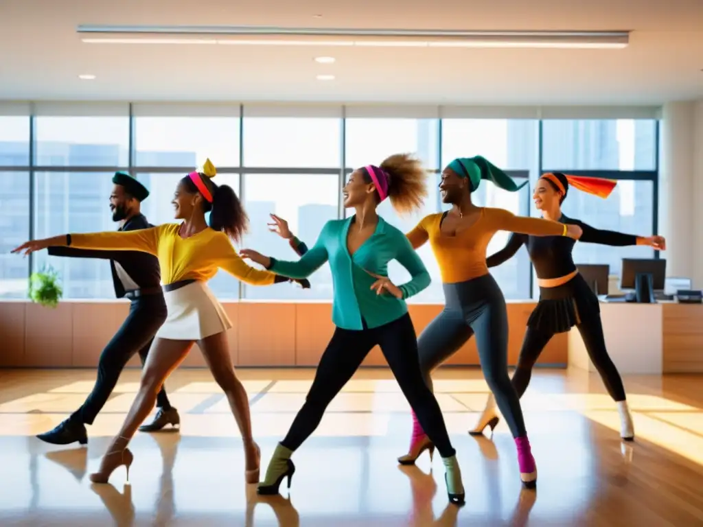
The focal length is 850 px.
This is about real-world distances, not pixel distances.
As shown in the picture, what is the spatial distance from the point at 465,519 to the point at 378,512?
375 millimetres

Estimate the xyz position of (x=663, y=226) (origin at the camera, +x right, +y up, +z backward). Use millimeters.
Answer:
(3563, 427, -9742)

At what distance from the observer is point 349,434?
543cm

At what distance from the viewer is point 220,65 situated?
7887 mm

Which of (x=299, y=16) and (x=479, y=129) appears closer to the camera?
(x=299, y=16)

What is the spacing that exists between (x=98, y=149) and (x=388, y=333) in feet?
23.1

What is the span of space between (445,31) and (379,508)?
13.7ft

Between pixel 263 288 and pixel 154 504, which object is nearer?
pixel 154 504

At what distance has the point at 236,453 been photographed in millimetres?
4793

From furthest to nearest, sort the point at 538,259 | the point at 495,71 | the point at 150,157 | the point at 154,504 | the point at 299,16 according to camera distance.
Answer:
1. the point at 150,157
2. the point at 495,71
3. the point at 299,16
4. the point at 538,259
5. the point at 154,504

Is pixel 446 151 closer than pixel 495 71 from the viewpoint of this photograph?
No

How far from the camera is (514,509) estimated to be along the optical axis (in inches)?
145

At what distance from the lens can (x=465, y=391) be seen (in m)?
7.46

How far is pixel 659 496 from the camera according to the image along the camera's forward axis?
3920 millimetres

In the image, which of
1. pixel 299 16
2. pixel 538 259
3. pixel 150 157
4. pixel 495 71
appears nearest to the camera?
pixel 538 259

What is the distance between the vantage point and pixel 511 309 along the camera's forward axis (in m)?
9.23

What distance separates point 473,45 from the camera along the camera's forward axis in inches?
274

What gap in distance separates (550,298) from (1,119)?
7.27 m

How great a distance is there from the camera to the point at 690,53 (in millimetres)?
7344

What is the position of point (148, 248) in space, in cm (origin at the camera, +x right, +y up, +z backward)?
(-98, 7, -411)

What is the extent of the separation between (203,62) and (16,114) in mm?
3258

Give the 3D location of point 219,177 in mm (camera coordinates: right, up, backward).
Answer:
(-1534, 1000, -9906)

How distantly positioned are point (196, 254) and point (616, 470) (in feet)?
7.96
